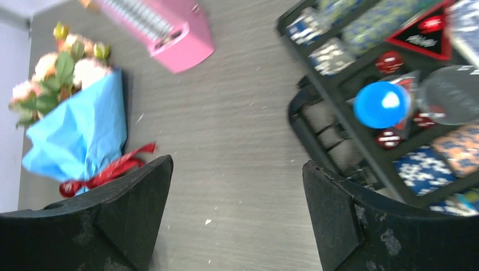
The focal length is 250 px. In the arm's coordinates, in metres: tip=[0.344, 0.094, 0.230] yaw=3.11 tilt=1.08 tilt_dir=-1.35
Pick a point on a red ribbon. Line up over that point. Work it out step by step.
Red ribbon: at (127, 162)
Going straight down, the gripper lands at: (304, 168)
Offset right in the image ≈ -0.316 m
Offset up in the image ≈ 0.012 m
Image right, in the arm's axes = (cos(yaw), sin(yaw)) = (cos(3.11), sin(3.11)) = (-1.000, 0.032)
Image up, in the arm's axes = (-sin(yaw), cos(yaw)) = (-0.032, -1.000)
Move = offset right × image right + offset up × image up = -0.316 × (-1.000, 0.032) + 0.012 × (-0.032, -1.000) = (0.316, -0.022) m
Target = tip + move = (0.344, 0.094) + (0.316, -0.022) = (0.660, 0.072) m
Length of the move = √(0.316² + (-0.022)²) = 0.317 m
Lined up to begin with (within 0.02 m)? 0.317 ≥ 0.02, so no
